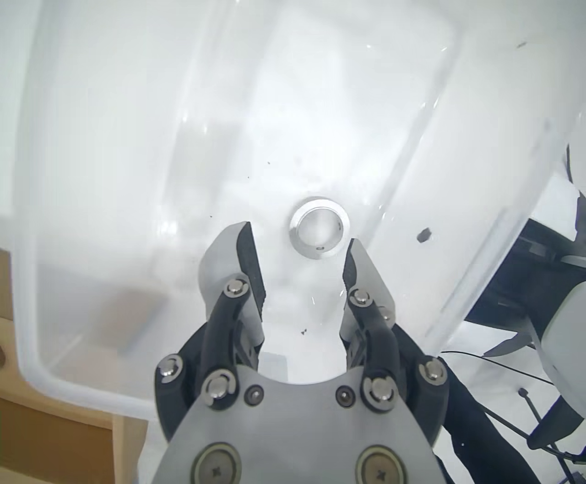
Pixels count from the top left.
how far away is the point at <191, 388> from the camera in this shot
2.7 in
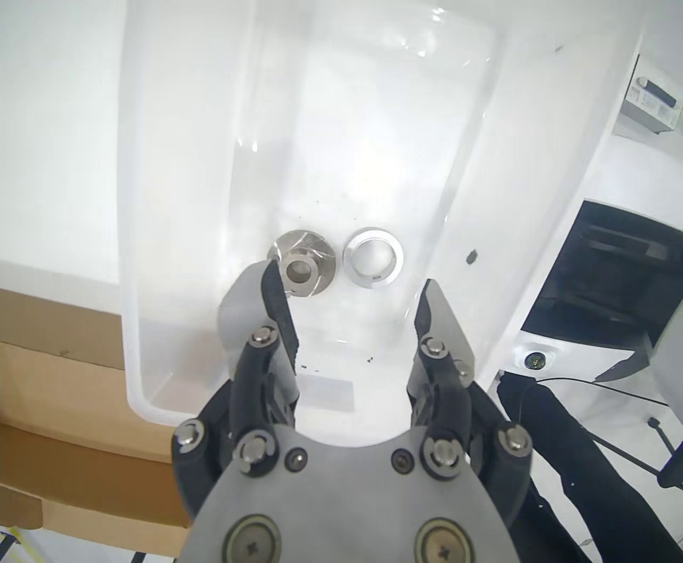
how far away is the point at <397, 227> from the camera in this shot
8.5 in
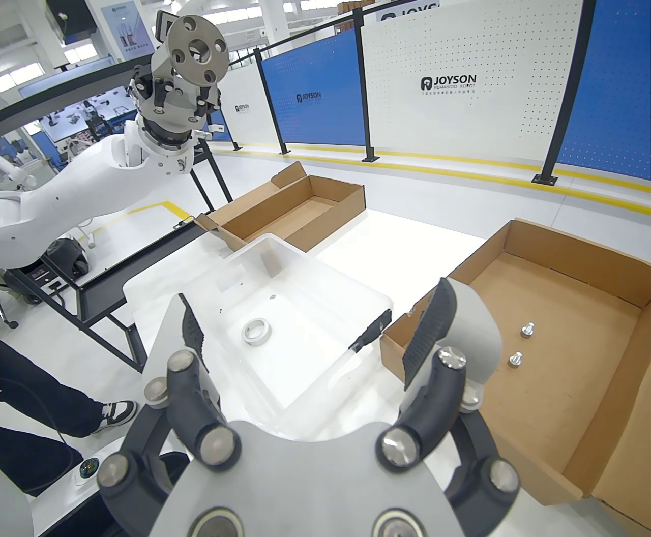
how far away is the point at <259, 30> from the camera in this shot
145.4 in
